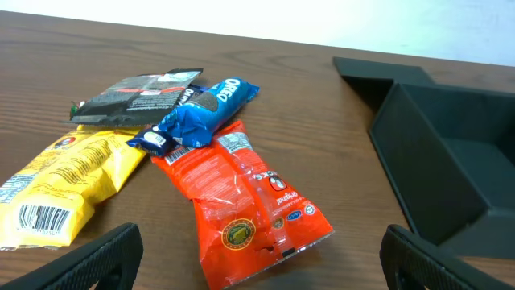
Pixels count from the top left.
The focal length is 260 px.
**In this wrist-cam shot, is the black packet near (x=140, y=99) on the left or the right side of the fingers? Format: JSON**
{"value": "left"}

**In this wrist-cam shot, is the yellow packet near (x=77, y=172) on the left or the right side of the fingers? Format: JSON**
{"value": "left"}

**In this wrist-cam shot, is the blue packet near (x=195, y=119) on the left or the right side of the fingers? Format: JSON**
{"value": "left"}

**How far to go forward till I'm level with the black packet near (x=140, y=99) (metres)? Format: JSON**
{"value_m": 0.218}

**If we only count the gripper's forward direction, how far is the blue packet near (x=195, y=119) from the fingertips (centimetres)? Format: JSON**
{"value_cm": 16.6}

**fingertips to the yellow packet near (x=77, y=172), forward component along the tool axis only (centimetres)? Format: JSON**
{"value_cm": 11.4}

